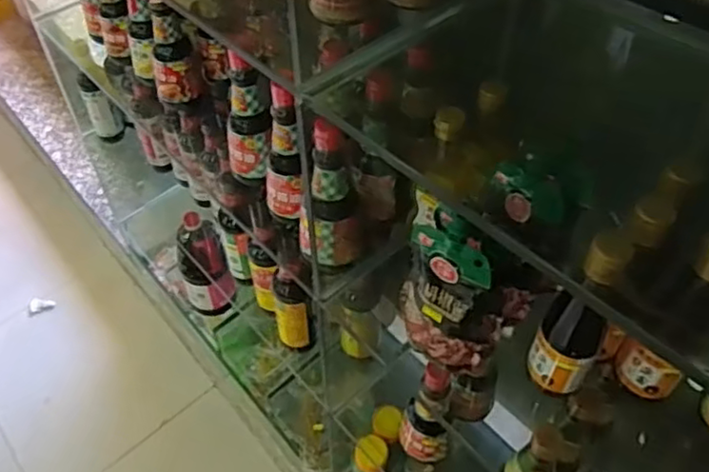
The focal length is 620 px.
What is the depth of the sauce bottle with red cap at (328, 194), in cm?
69.3
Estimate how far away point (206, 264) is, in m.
1.321
